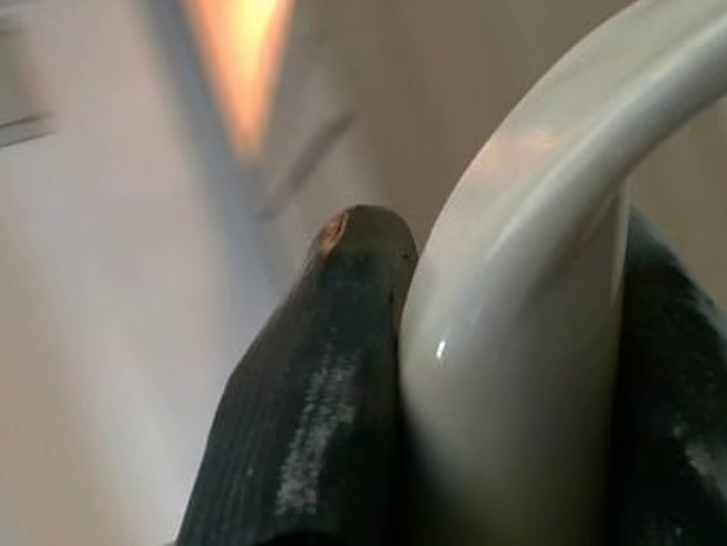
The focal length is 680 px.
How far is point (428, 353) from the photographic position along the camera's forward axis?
61 mm

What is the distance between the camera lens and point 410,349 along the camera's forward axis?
6.2 centimetres

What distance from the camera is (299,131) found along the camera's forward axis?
86.5 centimetres

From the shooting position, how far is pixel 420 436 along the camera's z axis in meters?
0.062

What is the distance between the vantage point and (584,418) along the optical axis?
60 mm

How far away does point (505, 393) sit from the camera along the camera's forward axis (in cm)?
5.9
